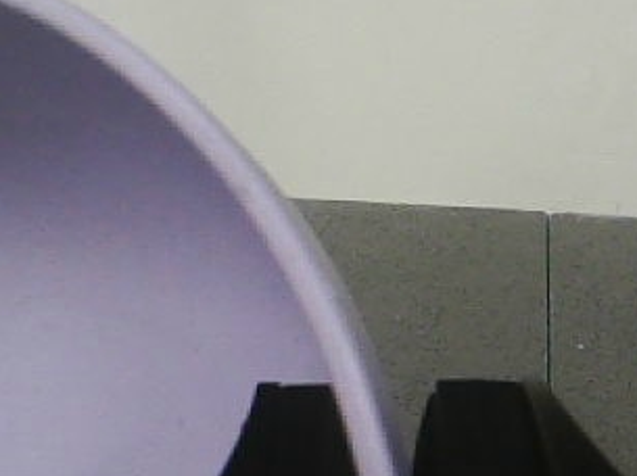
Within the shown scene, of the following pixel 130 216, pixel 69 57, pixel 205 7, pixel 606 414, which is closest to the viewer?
pixel 69 57

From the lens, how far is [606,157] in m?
0.697

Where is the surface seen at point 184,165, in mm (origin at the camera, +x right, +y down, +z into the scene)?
(-17, -9, 135)

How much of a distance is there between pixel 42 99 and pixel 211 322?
39mm

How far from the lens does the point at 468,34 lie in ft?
2.209

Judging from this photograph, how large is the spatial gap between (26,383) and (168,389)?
0.025 meters

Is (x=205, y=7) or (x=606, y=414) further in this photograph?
(x=205, y=7)

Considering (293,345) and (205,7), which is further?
(205,7)

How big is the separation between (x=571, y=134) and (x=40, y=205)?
1.906 feet

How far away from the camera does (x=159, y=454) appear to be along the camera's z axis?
0.159 metres

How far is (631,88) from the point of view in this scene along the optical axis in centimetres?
66.8

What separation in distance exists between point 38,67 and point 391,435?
0.224 ft

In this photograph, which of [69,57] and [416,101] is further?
[416,101]

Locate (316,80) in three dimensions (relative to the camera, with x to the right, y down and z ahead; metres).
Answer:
(-0.002, -0.109, 0.713)

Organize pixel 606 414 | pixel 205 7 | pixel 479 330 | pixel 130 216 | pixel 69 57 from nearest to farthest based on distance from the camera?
pixel 69 57 → pixel 130 216 → pixel 606 414 → pixel 479 330 → pixel 205 7

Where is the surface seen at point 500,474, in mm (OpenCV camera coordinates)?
(17, 22, 96)

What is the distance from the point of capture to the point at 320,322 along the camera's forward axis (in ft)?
0.319

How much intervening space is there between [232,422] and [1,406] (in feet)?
0.135

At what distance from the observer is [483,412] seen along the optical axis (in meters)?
0.106

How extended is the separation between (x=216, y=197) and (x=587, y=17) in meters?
0.564

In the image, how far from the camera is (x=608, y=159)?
0.697m

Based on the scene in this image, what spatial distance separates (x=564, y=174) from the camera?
2.328 ft

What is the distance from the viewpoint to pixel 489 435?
102 millimetres
